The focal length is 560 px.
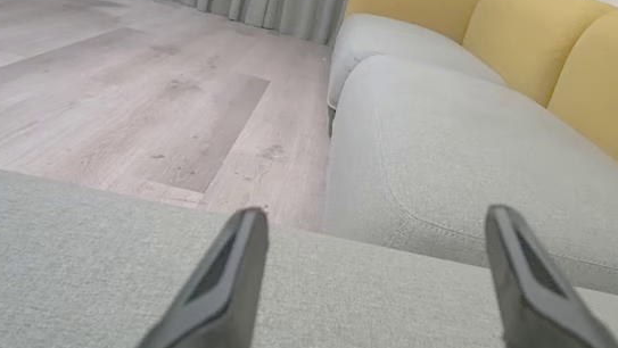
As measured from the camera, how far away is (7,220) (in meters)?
0.363

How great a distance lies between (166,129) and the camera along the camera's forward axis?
5.248 feet

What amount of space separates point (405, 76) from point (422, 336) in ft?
3.301

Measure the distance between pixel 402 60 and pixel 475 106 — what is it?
45.8 cm

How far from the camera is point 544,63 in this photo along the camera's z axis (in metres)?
1.683

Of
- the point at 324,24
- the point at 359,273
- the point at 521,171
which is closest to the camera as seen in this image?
the point at 359,273

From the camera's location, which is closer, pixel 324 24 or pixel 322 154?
pixel 322 154

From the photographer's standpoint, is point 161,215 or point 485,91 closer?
point 161,215

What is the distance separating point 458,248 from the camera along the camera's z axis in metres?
0.600

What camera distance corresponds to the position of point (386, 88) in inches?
45.61

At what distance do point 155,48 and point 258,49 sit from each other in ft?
2.274

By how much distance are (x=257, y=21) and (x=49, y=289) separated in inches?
140.10

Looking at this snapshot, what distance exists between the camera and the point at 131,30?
8.617ft

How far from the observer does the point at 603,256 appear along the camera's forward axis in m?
0.618

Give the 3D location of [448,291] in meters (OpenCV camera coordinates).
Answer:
(0.100, 0.084, 0.389)

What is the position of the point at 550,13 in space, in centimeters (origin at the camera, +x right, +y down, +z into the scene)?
(80.1, -53.8, 177.4)

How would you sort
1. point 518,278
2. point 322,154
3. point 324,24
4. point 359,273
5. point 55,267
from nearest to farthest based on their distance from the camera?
point 518,278 → point 55,267 → point 359,273 → point 322,154 → point 324,24

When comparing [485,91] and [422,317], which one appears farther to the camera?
[485,91]

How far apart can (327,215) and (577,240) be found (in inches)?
17.12

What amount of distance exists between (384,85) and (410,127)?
319 mm

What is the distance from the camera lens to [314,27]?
12.074ft

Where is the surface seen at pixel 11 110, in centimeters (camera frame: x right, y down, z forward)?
(-73.4, -15.7, 145.9)

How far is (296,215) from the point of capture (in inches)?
50.74
